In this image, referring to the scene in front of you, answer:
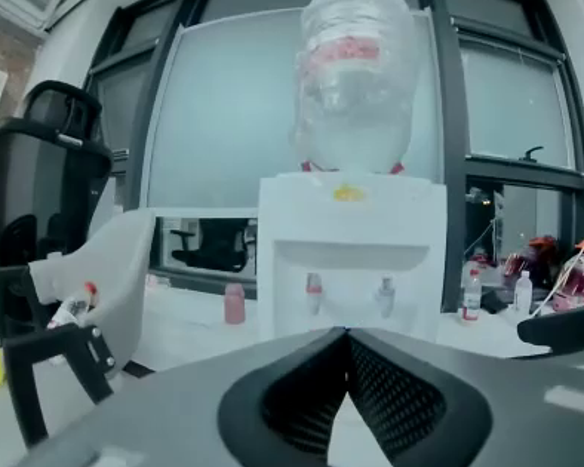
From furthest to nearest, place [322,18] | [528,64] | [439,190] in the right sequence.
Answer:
[528,64], [322,18], [439,190]

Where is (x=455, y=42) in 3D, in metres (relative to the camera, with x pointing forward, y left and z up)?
(0.690, -0.759, 0.963)

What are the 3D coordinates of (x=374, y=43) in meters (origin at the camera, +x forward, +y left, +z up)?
(0.320, -0.138, 0.360)

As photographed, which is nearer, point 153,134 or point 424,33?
point 424,33

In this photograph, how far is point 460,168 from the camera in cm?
75.8

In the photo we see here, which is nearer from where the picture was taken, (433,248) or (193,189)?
(433,248)

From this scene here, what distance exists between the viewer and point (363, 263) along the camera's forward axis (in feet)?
1.136

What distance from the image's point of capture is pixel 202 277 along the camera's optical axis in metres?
1.180

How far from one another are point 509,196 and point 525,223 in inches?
9.06

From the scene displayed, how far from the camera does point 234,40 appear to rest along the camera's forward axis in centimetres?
107.6

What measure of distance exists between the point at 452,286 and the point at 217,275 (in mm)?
1162

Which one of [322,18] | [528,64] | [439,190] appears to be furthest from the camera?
[528,64]

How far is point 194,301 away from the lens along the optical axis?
3.300ft

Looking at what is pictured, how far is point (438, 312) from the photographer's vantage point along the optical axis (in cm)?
29.6

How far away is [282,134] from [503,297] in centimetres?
137.6

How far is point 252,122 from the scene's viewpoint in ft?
3.503

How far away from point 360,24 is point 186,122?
3.739 feet

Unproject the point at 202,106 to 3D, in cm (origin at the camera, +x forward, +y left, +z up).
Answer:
(113.8, 52.3, 69.2)

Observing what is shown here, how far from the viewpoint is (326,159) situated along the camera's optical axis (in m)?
0.393

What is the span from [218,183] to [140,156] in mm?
549

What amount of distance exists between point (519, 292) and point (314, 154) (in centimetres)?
89.1

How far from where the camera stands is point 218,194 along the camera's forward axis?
114.1 centimetres

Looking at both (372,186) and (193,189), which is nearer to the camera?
(372,186)
